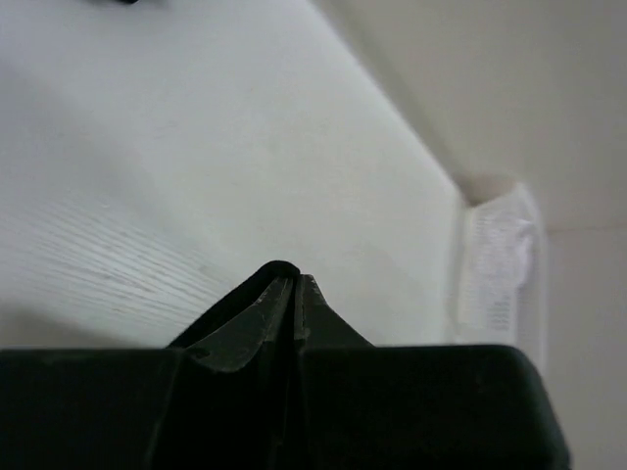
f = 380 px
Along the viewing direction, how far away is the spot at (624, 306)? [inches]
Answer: 28.9 in, roughly.
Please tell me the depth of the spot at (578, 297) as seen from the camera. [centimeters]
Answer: The camera is 79.2 cm from the spot at (578, 297).
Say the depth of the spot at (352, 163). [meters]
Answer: 0.504 m.
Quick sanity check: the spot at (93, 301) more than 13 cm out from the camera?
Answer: yes
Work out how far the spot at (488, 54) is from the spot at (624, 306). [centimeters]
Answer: They're about 58.1 cm apart.
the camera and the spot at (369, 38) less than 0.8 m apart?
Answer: yes
